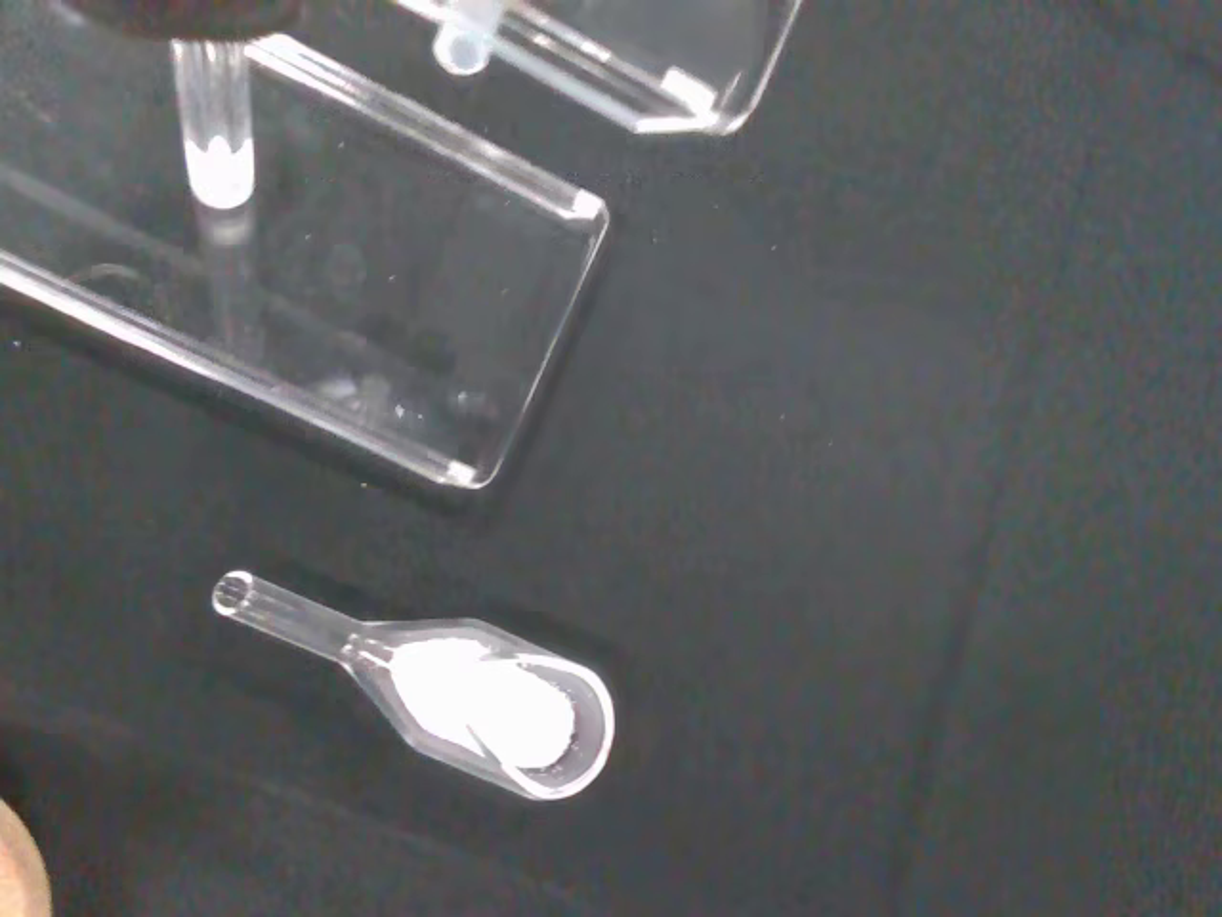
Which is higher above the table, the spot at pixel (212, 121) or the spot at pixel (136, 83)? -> It's the spot at pixel (212, 121).
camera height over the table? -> It's 0.314 m up.
